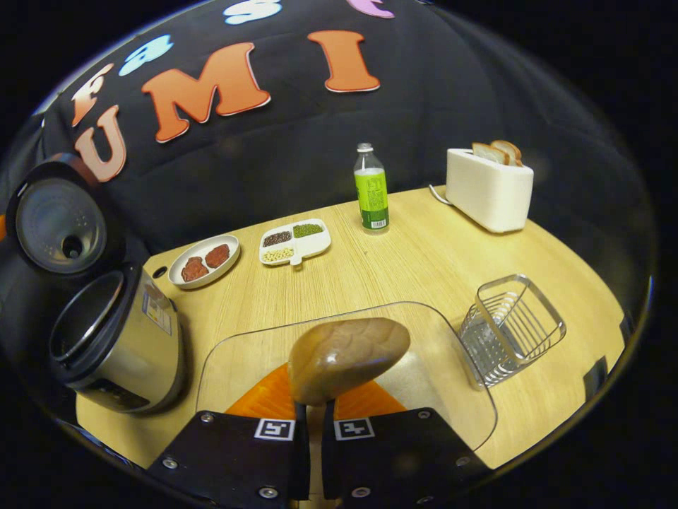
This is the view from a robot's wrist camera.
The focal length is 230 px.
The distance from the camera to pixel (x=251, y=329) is 32.4 cm.
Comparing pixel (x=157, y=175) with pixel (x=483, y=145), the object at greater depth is pixel (x=157, y=175).
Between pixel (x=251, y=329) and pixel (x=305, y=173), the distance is 51.3 cm.
